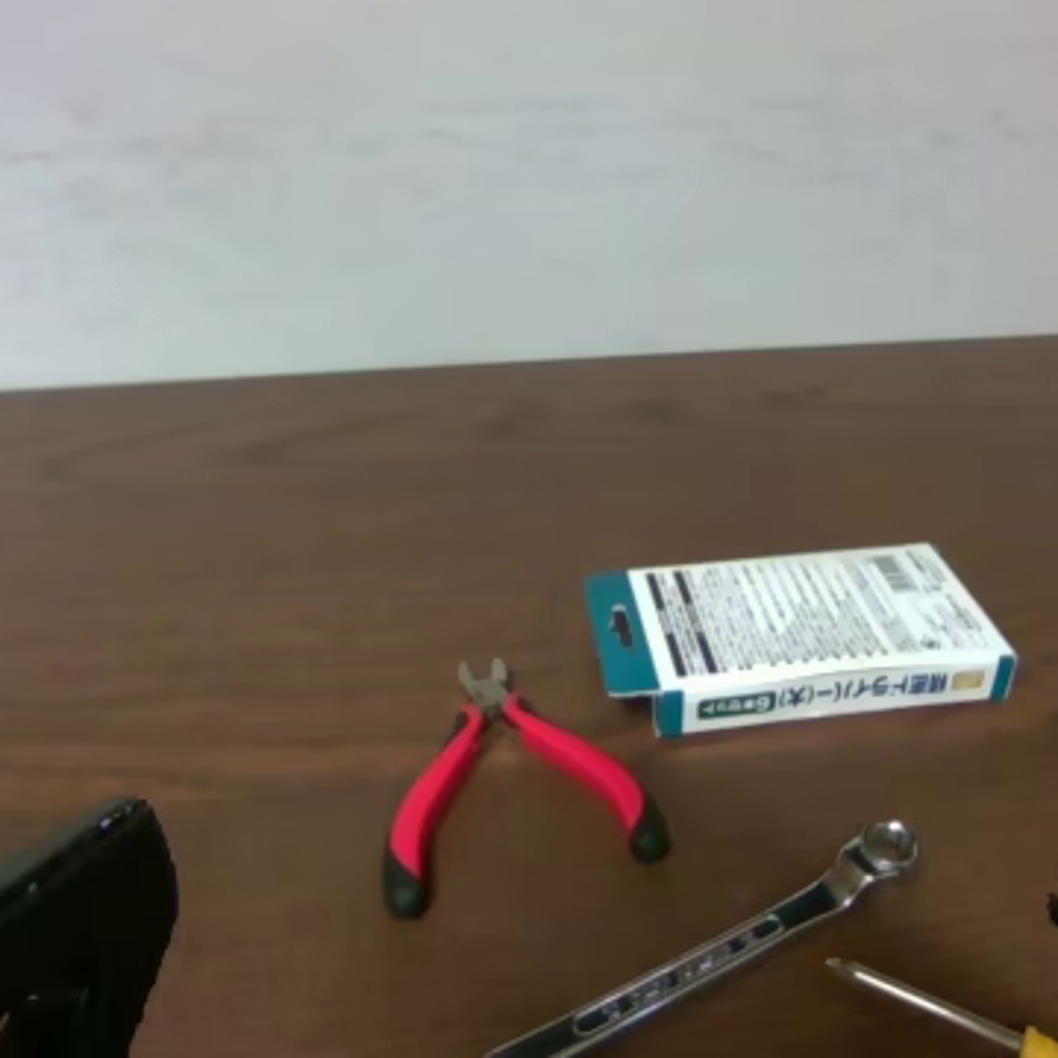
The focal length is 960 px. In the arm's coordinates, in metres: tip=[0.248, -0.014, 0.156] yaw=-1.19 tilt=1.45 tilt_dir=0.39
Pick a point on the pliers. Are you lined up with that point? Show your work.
Pliers: at (495, 703)
Spot straight below the gripper: below the image
Gap right in the image: about -0.045 m
Gap up in the image: about 0.196 m
Image right, in the arm's axes = (cos(yaw), sin(yaw)) = (cos(-1.19), sin(-1.19)) = (0.372, -0.928)
Image up, in the arm's axes = (-sin(yaw), cos(yaw)) = (0.928, 0.372)
Move = gap right * image right + gap up * image up = -0.045 * (0.372, -0.928) + 0.196 * (0.928, 0.372) = (0.165, 0.115) m
Goal = tip + move = (0.248, -0.014) + (0.165, 0.115) = (0.413, 0.101) m
Distance to move = sqrt(0.165^2 + 0.115^2) = 0.201 m
Lined up (within 0.02 m)? 0.201 >= 0.02, so no
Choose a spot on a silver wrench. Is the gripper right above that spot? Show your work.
Silver wrench: at (880, 853)
Spot straight below the gripper: below the image
Gap right in the image: about 0.078 m
Gap up in the image: about 0.133 m
Image right, in the arm's axes = (cos(yaw), sin(yaw)) = (cos(-1.19), sin(-1.19)) = (0.372, -0.928)
Image up, in the arm's axes = (-sin(yaw), cos(yaw)) = (0.928, 0.372)
Move = gap right * image right + gap up * image up = 0.078 * (0.372, -0.928) + 0.133 * (0.928, 0.372) = (0.152, -0.023) m
Goal = tip + move = (0.248, -0.014) + (0.152, -0.023) = (0.400, -0.037) m
Distance to move = sqrt(0.152^2 + (-0.023)^2) = 0.154 m
Lined up (within 0.02 m)? 0.154 >= 0.02, so no
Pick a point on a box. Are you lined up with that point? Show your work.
Box: at (827, 633)
Spot straight below the gripper: below the image
Gap right in the image: about 0.076 m
Gap up in the image: about 0.216 m
Image right, in the arm's axes = (cos(yaw), sin(yaw)) = (cos(-1.19), sin(-1.19)) = (0.372, -0.928)
Image up, in the arm's axes = (-sin(yaw), cos(yaw)) = (0.928, 0.372)
Move = gap right * image right + gap up * image up = 0.076 * (0.372, -0.928) + 0.216 * (0.928, 0.372) = (0.229, 0.010) m
Goal = tip + move = (0.248, -0.014) + (0.229, 0.010) = (0.477, -0.004) m
Distance to move = sqrt(0.229^2 + 0.010^2) = 0.229 m
Lined up (within 0.02 m)? 0.229 >= 0.02, so no
